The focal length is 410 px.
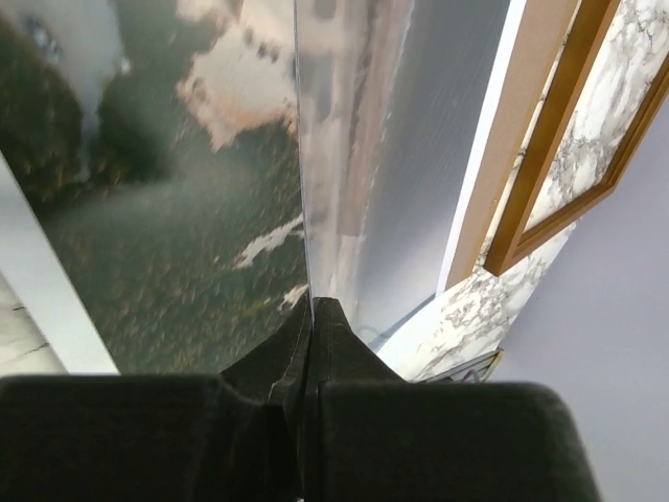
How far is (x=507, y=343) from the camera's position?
2.561 feet

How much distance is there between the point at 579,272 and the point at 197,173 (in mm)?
709

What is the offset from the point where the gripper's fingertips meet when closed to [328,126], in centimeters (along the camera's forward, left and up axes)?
(3.7, -0.2, 7.8)

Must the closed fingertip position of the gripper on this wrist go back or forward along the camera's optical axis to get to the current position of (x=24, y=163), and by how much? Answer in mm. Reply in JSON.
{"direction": "back", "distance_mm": 20}

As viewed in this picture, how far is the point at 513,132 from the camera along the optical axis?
33.0 centimetres

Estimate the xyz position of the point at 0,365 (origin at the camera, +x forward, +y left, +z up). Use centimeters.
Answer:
(15.8, 13.2, -4.3)

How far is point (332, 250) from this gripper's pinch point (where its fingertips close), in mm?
98

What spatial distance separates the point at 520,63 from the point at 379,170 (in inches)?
5.50

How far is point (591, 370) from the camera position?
2.277 feet

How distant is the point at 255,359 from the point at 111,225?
105 mm

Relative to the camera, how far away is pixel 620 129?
1.831 feet

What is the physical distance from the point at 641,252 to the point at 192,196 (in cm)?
71.6

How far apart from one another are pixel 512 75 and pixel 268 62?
192 millimetres

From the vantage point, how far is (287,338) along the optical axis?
0.101m

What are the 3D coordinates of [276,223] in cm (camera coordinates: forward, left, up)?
(21.6, 3.2, 1.7)

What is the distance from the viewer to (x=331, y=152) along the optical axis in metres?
0.196

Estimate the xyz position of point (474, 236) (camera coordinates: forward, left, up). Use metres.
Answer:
(0.404, -0.135, 0.019)

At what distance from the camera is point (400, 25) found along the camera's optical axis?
7.20 inches

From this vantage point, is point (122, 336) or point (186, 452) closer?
point (186, 452)

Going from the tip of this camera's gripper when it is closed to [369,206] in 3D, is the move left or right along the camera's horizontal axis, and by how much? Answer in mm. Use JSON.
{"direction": "right", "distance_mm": 25}

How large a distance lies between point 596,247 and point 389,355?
47.2cm

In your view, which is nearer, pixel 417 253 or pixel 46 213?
pixel 46 213

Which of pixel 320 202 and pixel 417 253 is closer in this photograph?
pixel 320 202

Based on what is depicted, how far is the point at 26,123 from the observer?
0.406 feet

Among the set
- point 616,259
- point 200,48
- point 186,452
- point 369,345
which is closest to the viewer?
point 186,452

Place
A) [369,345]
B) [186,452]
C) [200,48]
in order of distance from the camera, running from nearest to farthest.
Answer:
[186,452]
[200,48]
[369,345]

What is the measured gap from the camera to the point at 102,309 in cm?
17.5
